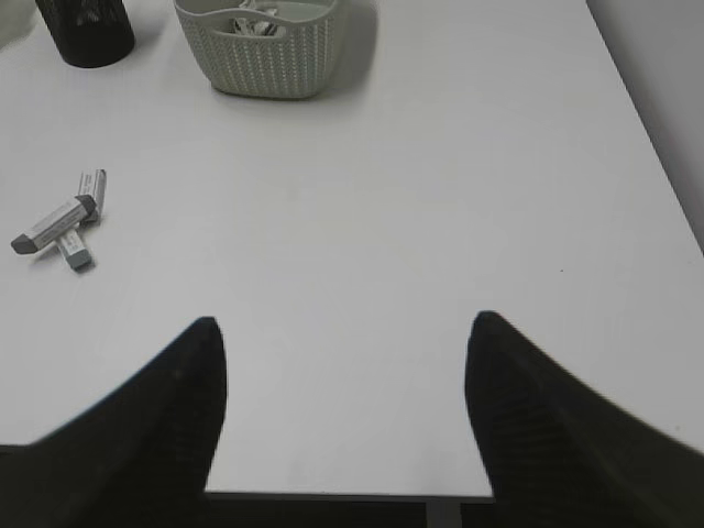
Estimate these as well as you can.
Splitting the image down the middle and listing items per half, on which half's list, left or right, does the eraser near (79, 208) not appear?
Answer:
Right
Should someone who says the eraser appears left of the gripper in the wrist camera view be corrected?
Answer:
No
